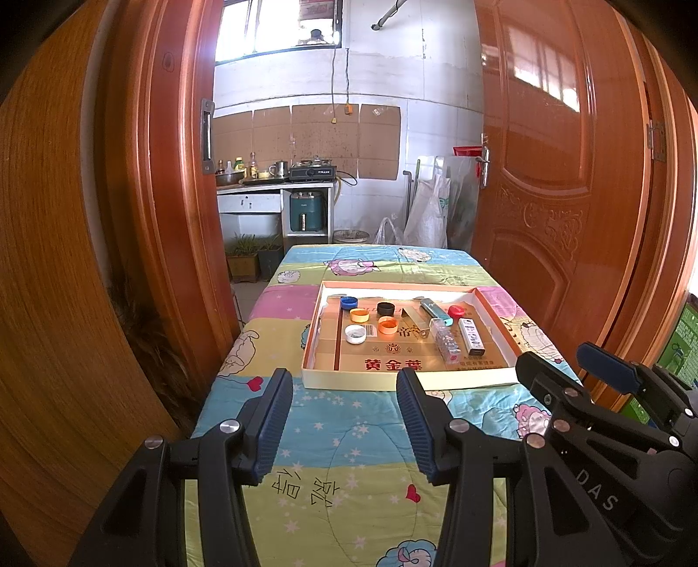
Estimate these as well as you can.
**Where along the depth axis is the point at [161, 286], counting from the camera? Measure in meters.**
0.23

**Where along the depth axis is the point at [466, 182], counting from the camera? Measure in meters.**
1.58

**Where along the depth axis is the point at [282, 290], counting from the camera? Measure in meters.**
0.53

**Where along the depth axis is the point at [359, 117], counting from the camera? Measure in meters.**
1.80

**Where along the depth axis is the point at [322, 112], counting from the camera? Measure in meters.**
1.78

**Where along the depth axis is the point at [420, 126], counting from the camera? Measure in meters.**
1.82

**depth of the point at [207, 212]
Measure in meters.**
0.29

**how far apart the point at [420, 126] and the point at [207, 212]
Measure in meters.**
2.21

